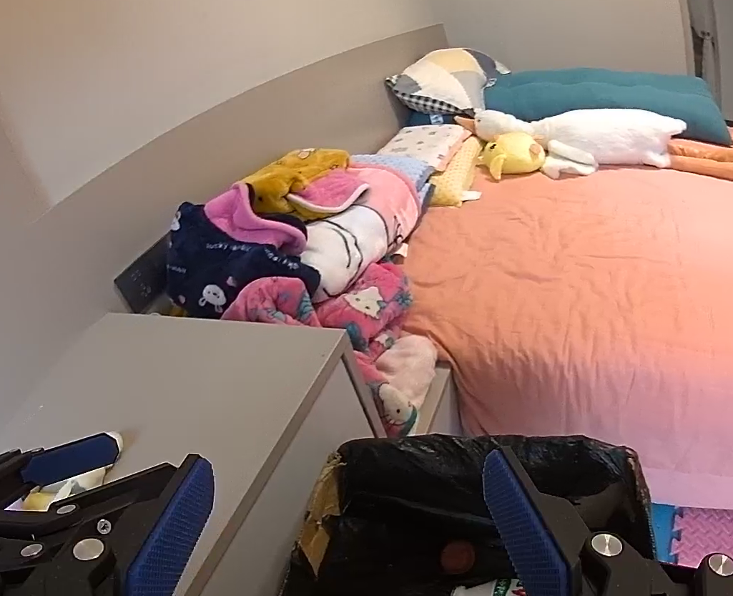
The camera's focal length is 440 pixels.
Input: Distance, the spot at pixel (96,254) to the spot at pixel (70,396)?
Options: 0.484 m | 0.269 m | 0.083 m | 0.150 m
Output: 0.269 m
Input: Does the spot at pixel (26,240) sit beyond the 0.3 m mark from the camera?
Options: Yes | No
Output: Yes
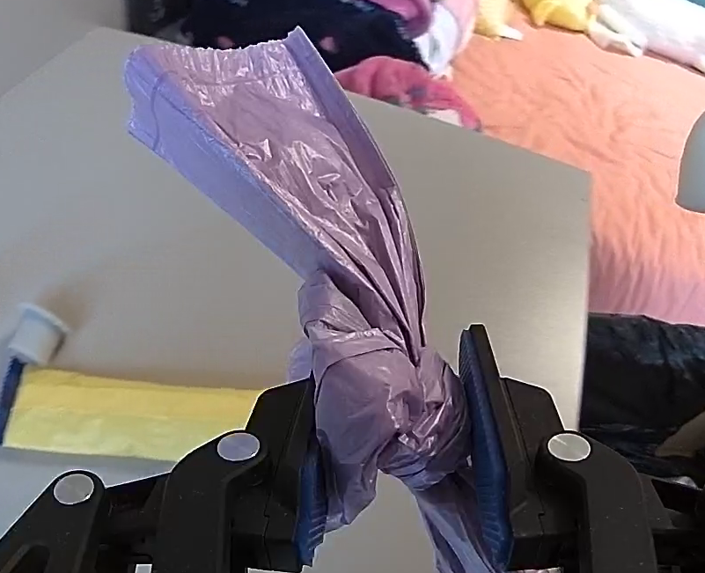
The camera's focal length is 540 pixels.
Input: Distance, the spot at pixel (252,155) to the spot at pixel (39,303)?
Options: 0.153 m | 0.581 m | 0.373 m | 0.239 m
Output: 0.239 m
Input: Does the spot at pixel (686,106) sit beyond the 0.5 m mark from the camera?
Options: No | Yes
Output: Yes
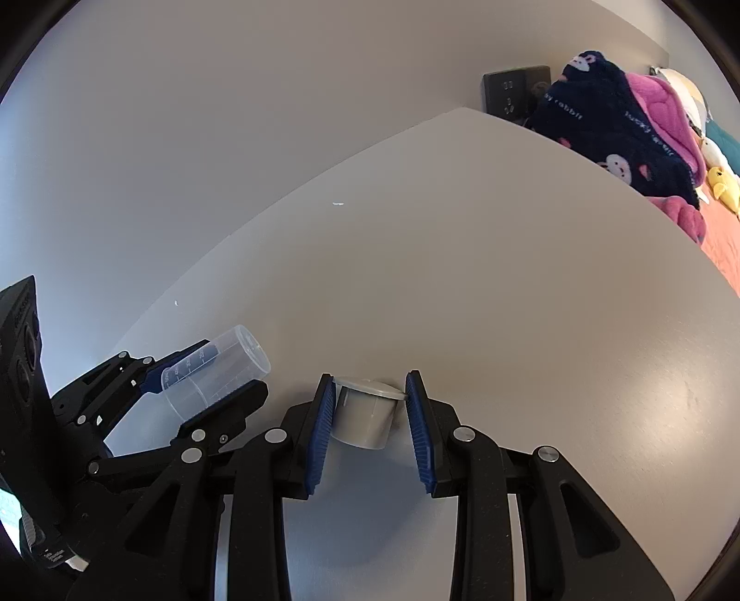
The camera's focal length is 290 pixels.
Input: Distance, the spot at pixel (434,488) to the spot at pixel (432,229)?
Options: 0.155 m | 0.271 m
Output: 0.155 m
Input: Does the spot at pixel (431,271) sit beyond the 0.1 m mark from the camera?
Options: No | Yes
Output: Yes
